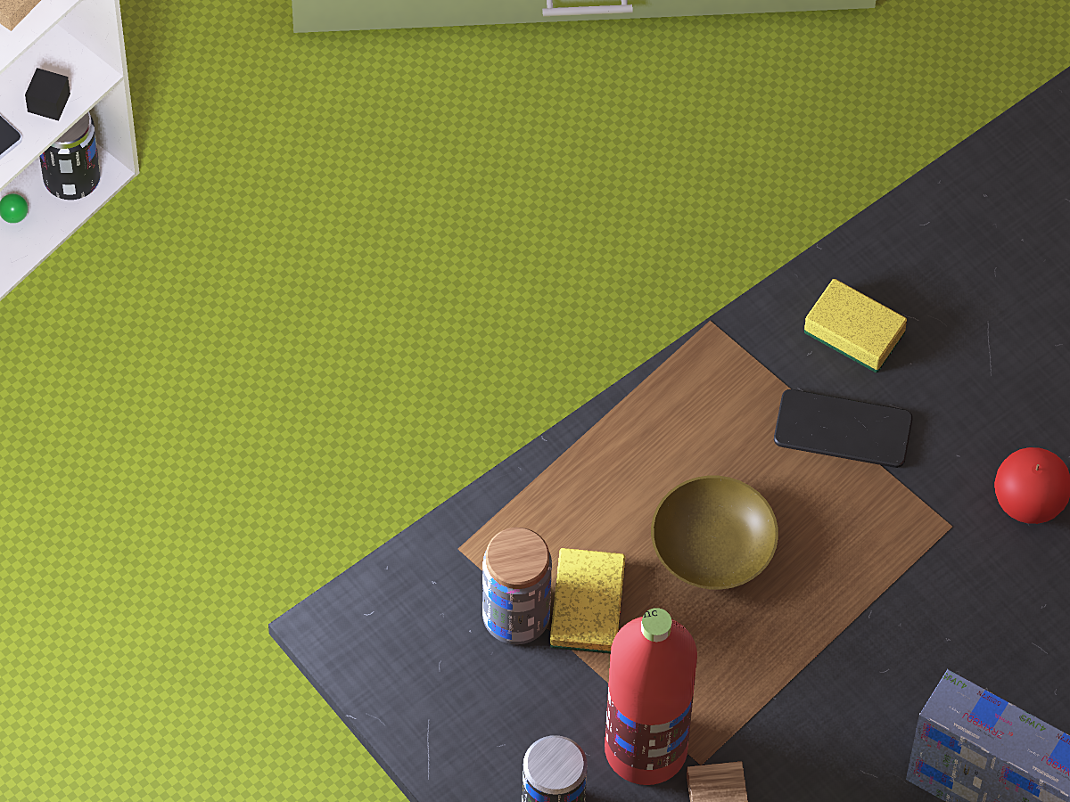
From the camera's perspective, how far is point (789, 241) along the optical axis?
6.39 meters

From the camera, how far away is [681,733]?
195.18 inches

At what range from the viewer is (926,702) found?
16.089ft

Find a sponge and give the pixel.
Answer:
[587,600]

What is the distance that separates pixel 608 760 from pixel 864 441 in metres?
0.47

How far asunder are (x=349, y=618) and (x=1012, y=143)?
95.2cm

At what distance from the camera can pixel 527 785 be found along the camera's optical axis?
4.93 meters

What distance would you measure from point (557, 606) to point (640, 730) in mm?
241

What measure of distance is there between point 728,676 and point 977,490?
356 millimetres

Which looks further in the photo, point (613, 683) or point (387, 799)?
point (387, 799)

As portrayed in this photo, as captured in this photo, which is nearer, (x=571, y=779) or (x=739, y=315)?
(x=571, y=779)

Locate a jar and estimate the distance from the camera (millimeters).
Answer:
(516, 585), 4985 millimeters

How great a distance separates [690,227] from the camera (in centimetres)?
639.4

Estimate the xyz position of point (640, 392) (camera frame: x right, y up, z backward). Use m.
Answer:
(0.116, 0.009, -5.258)

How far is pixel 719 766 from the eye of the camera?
5025 millimetres

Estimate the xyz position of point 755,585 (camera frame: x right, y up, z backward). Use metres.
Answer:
(0.237, -0.198, -5.150)

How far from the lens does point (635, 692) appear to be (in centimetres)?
484.2

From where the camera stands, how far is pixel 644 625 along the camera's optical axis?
15.691 ft

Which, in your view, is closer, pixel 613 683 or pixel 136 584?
pixel 613 683
